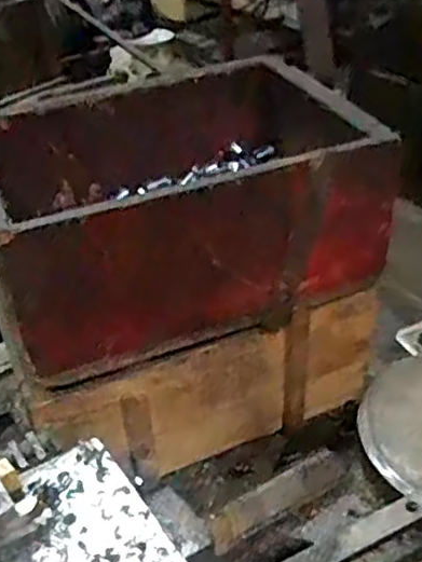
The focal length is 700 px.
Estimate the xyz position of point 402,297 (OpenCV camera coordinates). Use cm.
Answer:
(26.0, 2.3, 96.3)

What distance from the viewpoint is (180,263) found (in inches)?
23.38

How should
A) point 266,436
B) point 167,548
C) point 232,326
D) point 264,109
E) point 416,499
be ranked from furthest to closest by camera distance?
point 264,109 → point 266,436 → point 232,326 → point 416,499 → point 167,548

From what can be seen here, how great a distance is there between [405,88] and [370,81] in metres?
0.14

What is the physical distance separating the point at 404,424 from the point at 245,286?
18.1 cm

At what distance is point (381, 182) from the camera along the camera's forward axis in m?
0.62

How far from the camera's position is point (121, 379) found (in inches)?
24.51

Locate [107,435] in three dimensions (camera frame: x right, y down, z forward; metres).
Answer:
(-0.098, 0.146, 0.647)

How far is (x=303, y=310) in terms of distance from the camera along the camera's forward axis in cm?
66.8

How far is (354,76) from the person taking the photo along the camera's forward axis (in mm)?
2528

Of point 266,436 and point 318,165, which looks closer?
point 318,165

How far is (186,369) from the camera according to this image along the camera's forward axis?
65.1 cm

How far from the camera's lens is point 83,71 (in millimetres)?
1249

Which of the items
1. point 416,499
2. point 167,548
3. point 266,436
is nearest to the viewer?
point 167,548

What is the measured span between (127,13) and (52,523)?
1233mm

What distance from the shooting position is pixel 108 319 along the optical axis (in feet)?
1.94

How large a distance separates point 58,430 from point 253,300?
0.21 metres

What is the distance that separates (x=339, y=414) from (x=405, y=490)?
241mm

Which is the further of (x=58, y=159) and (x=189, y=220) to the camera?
(x=58, y=159)

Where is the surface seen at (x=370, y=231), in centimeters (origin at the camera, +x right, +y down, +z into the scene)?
(14.6, -4.4, 65.4)

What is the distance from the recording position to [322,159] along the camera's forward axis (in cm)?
57.8

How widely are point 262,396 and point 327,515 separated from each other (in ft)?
0.59
